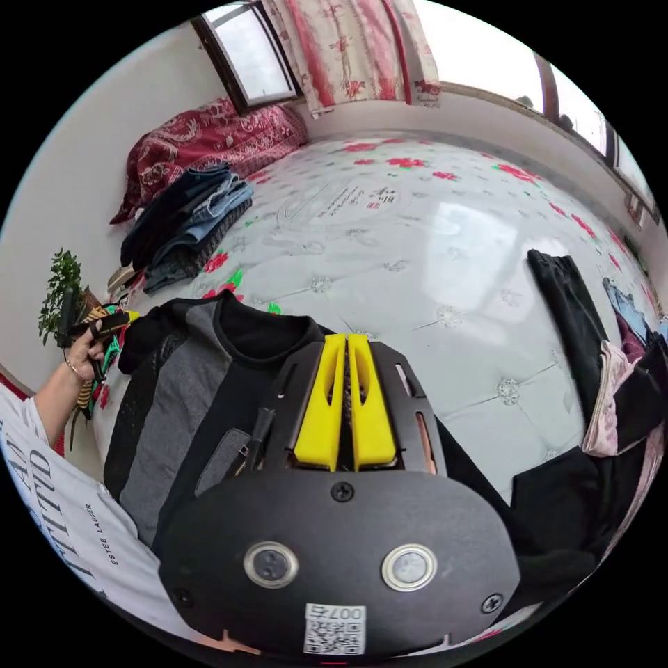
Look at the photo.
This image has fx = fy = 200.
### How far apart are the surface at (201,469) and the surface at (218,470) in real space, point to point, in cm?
3.3 cm

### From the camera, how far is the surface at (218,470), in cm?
18.3 cm

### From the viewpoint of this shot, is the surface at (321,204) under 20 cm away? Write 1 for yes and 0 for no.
0

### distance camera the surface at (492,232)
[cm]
28.1 cm

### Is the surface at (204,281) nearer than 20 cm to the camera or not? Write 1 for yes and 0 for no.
0

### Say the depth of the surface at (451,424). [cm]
17.3 cm

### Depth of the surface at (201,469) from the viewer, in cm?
18.7 cm

